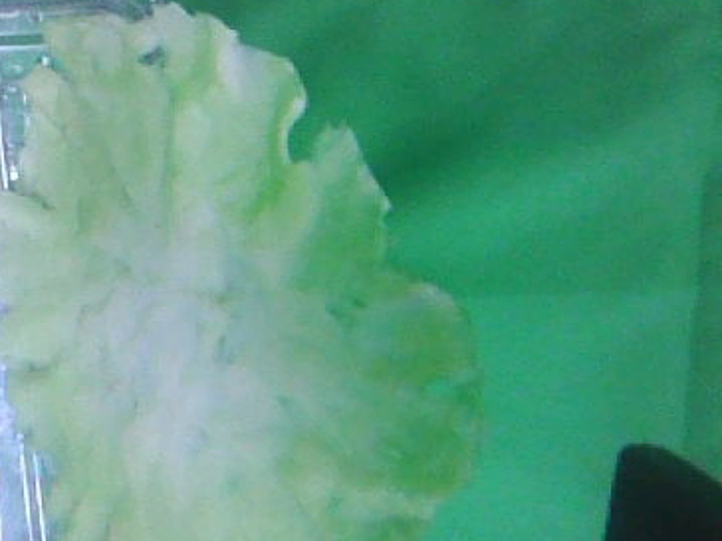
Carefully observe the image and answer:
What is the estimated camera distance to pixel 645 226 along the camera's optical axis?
0.747ft

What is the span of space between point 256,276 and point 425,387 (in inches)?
1.18

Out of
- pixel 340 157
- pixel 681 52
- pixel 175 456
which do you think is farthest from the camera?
pixel 681 52

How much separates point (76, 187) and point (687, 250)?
0.135 meters

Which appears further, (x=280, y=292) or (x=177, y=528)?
(x=177, y=528)

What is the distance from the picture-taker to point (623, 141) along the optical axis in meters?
0.223

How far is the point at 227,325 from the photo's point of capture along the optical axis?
15.4 centimetres

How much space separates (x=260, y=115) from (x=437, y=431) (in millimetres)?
52

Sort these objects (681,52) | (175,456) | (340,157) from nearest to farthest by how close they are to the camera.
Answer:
(340,157)
(175,456)
(681,52)

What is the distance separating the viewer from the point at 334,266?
0.145 metres

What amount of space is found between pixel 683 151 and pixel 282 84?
0.115 metres

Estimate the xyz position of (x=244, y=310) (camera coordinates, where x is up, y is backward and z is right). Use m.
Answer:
(-0.006, -0.152, -0.018)

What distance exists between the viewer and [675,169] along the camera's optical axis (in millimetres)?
226

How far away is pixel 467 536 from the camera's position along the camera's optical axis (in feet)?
0.775

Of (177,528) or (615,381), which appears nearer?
(177,528)

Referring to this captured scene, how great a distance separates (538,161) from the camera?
22.2 centimetres

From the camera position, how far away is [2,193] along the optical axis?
0.204 metres

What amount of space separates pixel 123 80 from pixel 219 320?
41mm

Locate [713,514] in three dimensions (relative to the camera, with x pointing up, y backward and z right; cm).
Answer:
(-2.4, -10.5, 3.5)

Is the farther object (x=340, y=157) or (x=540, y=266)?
(x=540, y=266)

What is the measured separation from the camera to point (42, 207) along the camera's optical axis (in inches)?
7.80

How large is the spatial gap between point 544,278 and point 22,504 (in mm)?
128

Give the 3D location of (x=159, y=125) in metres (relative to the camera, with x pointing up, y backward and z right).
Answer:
(0.023, -0.153, -0.031)
